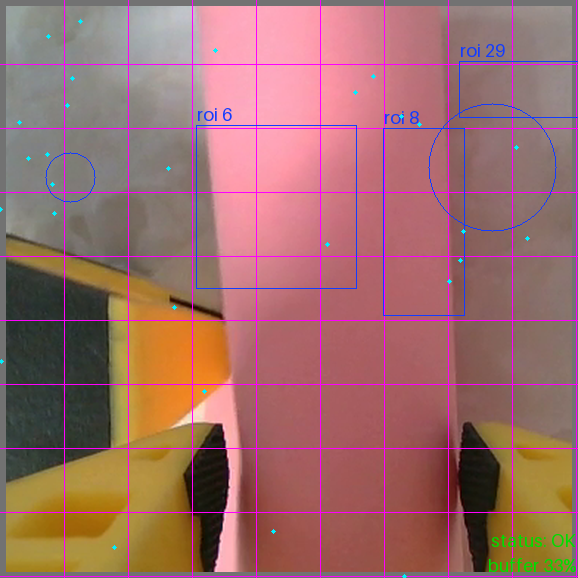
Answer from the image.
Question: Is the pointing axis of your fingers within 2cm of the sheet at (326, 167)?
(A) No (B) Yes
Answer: A

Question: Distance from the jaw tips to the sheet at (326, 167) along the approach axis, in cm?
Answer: 1.1cm

